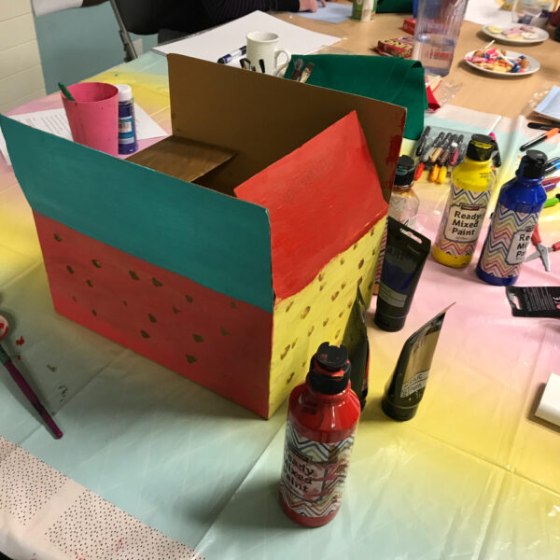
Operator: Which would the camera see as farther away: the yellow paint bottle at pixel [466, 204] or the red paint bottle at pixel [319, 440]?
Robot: The yellow paint bottle
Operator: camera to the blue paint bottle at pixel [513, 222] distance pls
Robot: 1148 millimeters
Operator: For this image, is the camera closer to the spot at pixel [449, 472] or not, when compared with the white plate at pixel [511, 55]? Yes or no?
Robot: Yes
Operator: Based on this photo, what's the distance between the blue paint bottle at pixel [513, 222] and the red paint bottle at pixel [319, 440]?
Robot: 453 millimeters
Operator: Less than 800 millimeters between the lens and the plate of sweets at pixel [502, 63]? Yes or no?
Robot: No
